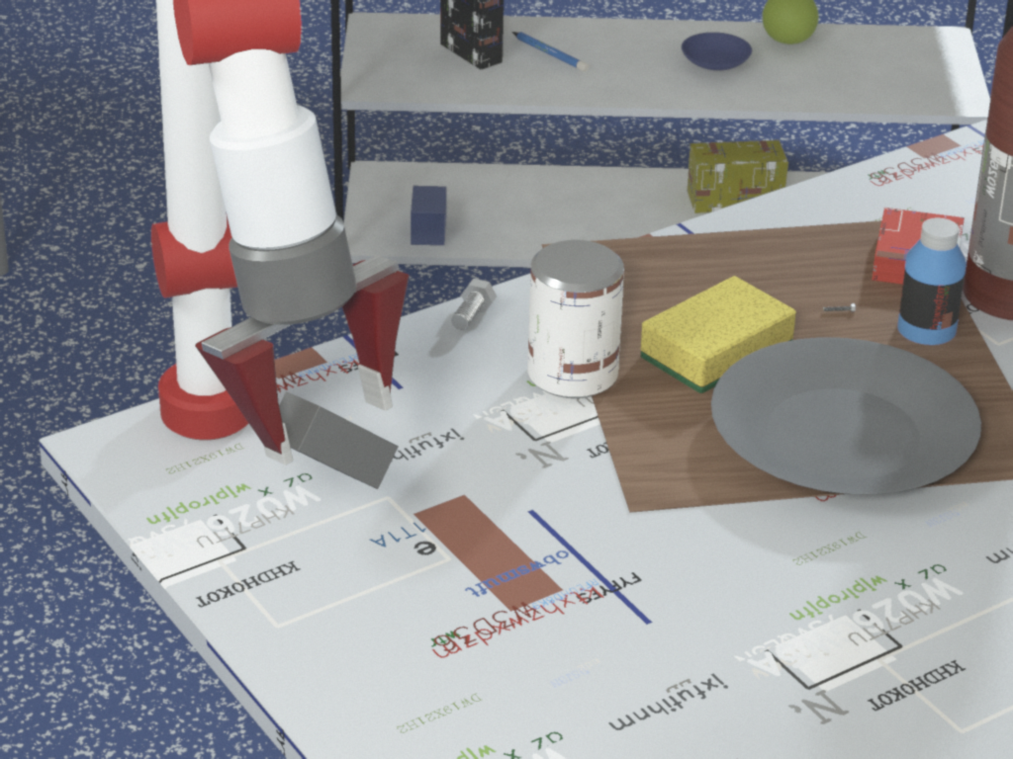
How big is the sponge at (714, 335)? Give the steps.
Real size ~ 11.9 cm
Edges: (656, 366), (779, 302)
Size in pixels = sqrt((779 - 656)**2 + (366 - 302)**2) = 139 px
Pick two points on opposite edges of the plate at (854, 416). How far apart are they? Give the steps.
Real size ~ 21.0 cm
Edges: (712, 400), (980, 431)
Size in pixels = sqrt((980 - 712)**2 + (431 - 400)**2) = 270 px
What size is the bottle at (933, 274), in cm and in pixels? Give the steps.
Real size ~ 10.7 cm
Edges: (925, 343), (941, 218)
Size in pixels = sqrt((941 - 925)**2 + (343 - 218)**2) = 126 px
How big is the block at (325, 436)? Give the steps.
Real size ~ 7.8 cm
Edges: (281, 414), (388, 468)
Size in pixels = sqrt((388 - 281)**2 + (468 - 414)**2) = 120 px
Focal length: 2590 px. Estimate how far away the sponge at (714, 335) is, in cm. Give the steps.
Depth = focal length * real size / size in pixels = 2590 * 11.9 / 139 = 221.7 cm
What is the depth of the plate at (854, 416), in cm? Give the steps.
Depth = focal length * real size / size in pixels = 2590 * 21.0 / 270 = 201.4 cm
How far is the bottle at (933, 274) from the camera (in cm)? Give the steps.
Depth = focal length * real size / size in pixels = 2590 * 10.7 / 126 = 219.9 cm
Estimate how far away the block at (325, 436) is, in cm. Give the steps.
Depth = focal length * real size / size in pixels = 2590 * 7.8 / 120 = 168.3 cm
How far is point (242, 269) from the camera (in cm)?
151.5
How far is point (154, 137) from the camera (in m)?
3.891
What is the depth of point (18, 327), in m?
3.467
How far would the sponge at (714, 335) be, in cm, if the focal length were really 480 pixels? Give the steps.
Depth = focal length * real size / size in pixels = 480 * 11.9 / 139 = 41.1 cm
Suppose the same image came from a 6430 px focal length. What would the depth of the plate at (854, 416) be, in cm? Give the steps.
Depth = focal length * real size / size in pixels = 6430 * 21.0 / 270 = 500.1 cm
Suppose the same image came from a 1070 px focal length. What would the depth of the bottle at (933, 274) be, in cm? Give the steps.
Depth = focal length * real size / size in pixels = 1070 * 10.7 / 126 = 90.9 cm
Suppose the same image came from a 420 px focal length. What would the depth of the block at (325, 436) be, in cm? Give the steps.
Depth = focal length * real size / size in pixels = 420 * 7.8 / 120 = 27.3 cm
